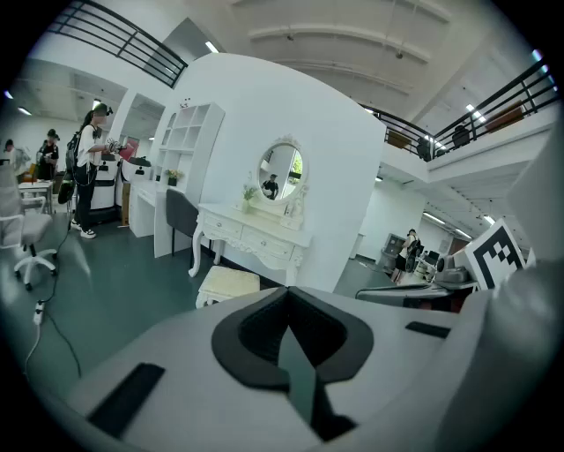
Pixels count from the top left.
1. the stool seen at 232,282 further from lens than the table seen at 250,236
No.
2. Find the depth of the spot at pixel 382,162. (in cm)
About 212 cm.
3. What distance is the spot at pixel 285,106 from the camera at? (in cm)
About 112 cm.
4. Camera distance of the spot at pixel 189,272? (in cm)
About 114 cm.
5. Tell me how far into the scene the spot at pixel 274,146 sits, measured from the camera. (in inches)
About 48 in.
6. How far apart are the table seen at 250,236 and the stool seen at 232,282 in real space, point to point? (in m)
About 0.33 m.
